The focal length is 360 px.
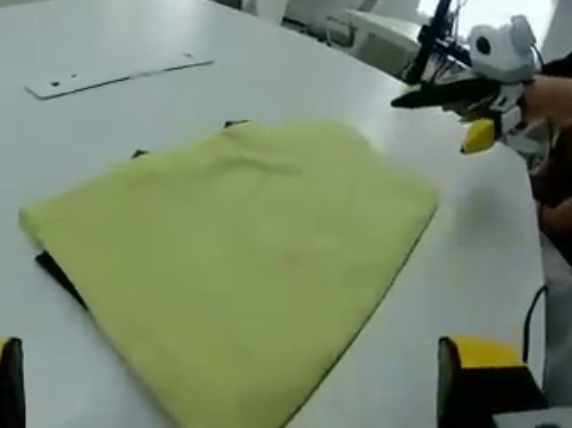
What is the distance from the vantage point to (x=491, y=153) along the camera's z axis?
0.62 metres

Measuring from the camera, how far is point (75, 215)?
211mm

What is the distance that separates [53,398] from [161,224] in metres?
0.14

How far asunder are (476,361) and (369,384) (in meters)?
0.13

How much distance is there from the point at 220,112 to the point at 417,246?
0.834ft

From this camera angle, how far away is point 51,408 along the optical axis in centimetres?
12.5

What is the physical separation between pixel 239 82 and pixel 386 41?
2.06 meters

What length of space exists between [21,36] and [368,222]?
24.06 inches

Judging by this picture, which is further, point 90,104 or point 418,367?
point 90,104

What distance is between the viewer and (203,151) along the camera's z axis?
1.023 ft

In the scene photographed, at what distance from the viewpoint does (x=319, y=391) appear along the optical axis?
0.606 ft

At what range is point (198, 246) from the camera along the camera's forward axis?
0.23 metres

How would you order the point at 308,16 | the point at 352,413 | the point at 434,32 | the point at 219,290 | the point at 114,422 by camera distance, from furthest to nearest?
1. the point at 308,16
2. the point at 434,32
3. the point at 219,290
4. the point at 352,413
5. the point at 114,422

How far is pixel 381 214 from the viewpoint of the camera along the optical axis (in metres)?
0.33

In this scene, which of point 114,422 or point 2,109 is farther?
point 2,109

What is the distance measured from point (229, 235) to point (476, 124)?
0.25 metres

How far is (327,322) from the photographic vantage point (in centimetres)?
22.0

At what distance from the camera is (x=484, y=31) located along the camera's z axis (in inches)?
13.21

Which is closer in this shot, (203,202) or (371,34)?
(203,202)

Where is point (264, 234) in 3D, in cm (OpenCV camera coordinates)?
(-1.5, 1.5, 26.0)

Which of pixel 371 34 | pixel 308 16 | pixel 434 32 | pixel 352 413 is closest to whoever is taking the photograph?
pixel 352 413

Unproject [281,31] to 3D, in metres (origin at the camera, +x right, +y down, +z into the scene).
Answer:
(0.002, -0.468, 0.839)

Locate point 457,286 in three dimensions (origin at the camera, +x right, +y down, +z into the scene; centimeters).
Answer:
(15.6, 6.6, 29.0)
